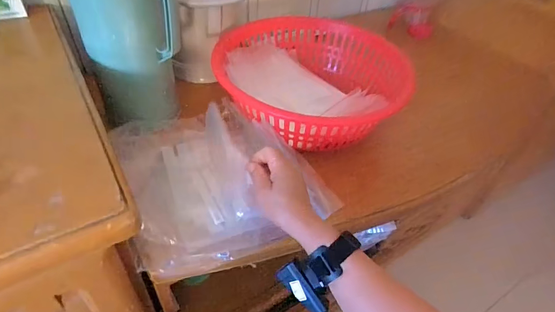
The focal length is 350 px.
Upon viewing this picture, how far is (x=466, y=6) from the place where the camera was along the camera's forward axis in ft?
3.834

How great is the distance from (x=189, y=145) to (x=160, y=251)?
0.211 metres

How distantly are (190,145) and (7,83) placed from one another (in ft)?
1.077

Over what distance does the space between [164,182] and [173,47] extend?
0.681 ft

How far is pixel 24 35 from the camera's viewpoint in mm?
603

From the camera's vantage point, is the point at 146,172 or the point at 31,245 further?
the point at 146,172

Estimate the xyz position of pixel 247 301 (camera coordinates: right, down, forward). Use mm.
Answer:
(-58, 282, 672)

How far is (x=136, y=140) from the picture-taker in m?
0.569

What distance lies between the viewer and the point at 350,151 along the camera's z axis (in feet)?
2.018

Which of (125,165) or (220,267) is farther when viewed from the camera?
(125,165)

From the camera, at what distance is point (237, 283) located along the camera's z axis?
0.680m

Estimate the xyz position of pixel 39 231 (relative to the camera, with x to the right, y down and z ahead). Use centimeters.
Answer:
(-20.6, 6.5, 29.8)

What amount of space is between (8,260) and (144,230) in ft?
0.532

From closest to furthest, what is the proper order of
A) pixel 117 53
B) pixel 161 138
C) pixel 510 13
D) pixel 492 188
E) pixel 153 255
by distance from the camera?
pixel 153 255, pixel 117 53, pixel 161 138, pixel 510 13, pixel 492 188

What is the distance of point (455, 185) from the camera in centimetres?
133.8

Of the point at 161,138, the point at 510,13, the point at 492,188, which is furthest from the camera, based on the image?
the point at 492,188

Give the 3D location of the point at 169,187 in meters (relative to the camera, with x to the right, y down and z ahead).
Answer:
(-0.166, 0.048, 0.529)

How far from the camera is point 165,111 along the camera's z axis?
2.063 feet

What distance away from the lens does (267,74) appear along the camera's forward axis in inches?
26.71

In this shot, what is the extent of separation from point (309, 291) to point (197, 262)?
149mm

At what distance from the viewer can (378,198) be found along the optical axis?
1.759ft

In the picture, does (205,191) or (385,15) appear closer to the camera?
(205,191)

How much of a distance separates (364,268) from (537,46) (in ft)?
3.070
